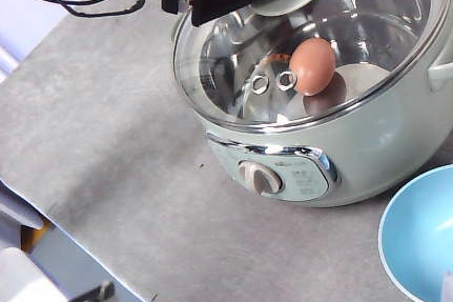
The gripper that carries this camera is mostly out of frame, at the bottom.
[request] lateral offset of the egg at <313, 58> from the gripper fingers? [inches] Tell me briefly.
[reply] 1.0 inches to the right.
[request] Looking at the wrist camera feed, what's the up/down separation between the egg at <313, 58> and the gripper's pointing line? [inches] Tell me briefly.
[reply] Jog 1.5 inches up.
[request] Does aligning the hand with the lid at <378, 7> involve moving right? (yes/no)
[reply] yes
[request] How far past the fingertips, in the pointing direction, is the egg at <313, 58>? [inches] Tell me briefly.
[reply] I'd say 13.3 inches.
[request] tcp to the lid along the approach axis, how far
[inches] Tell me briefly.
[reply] Approximately 14.5 inches.
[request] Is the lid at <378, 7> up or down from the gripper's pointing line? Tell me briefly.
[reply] Move up.
